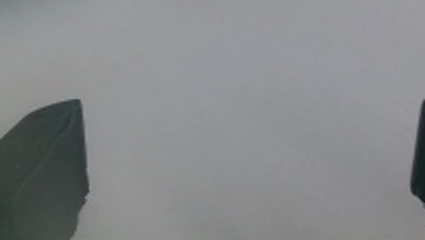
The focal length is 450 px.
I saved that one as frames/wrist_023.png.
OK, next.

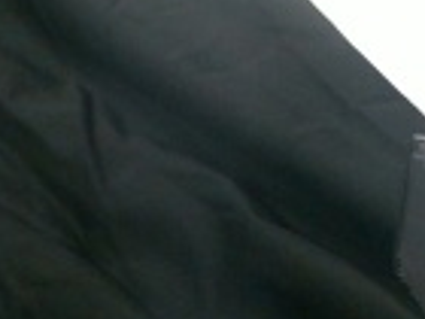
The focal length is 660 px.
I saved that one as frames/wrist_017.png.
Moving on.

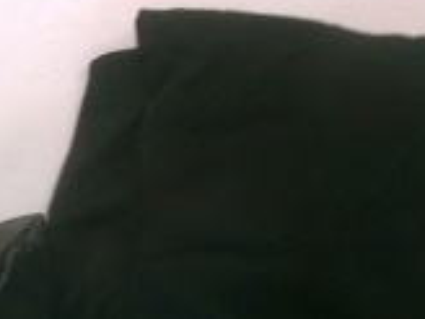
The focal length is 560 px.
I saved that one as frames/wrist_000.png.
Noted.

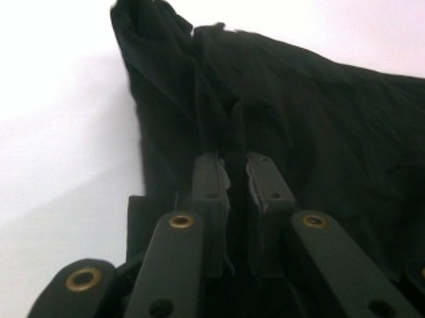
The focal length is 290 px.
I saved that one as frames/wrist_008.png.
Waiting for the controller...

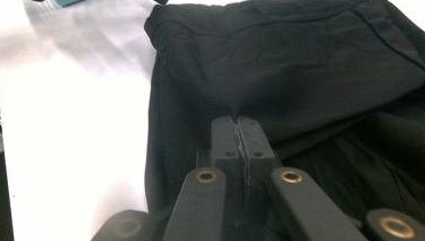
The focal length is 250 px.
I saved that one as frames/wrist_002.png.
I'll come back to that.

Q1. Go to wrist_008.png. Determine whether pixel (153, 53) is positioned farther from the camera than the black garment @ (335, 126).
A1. no

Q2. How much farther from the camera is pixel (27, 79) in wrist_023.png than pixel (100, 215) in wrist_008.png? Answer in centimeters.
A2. 9 cm

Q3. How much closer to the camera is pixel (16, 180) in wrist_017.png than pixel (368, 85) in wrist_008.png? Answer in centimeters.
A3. 4 cm

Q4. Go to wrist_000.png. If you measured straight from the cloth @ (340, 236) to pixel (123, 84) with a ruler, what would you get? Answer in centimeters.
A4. 11 cm

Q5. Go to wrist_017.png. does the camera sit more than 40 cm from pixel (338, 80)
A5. no

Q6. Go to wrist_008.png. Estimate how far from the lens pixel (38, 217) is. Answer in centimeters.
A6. 13 cm

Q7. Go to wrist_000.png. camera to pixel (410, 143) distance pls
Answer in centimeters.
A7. 23 cm

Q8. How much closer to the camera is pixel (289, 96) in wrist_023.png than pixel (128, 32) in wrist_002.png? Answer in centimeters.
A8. 4 cm

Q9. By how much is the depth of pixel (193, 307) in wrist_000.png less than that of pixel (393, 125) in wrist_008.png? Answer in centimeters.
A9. 4 cm

